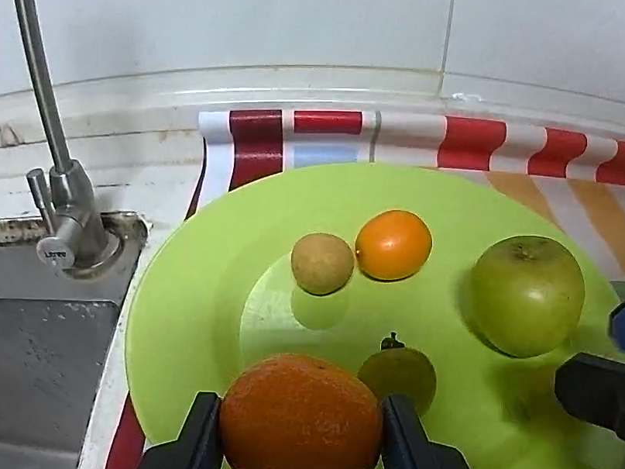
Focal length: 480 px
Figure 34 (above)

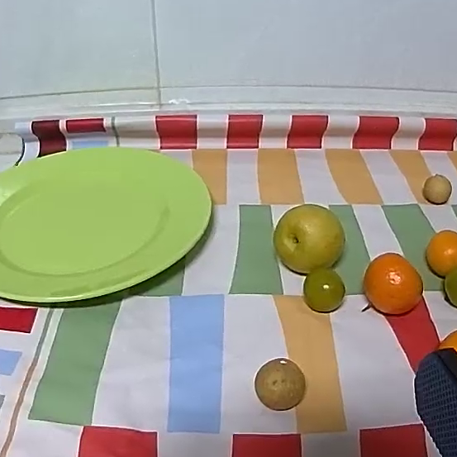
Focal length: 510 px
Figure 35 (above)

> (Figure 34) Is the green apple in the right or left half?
right
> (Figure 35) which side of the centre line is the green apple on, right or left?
right
